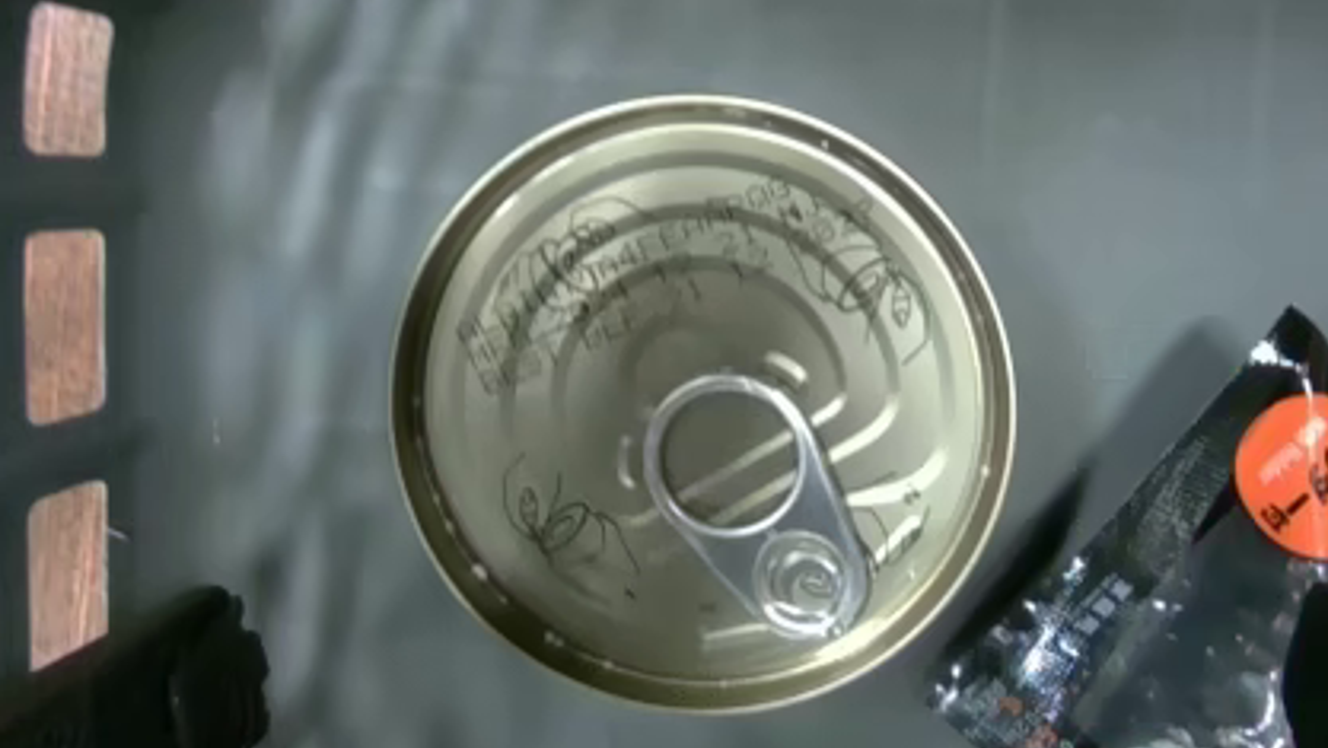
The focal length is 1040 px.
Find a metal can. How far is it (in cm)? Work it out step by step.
Location: (702, 399)
Edge pixels: (393, 404), (1011, 404)
Span in pixels = 1011 - 393 = 618 px
Real span ≈ 7.5 cm
Distance = focal length · real span / span in pixels = 1040 · 7.5 / 618 = 12.6 cm
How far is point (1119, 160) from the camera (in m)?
0.15
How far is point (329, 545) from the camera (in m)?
0.16
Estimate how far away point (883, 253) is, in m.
0.12
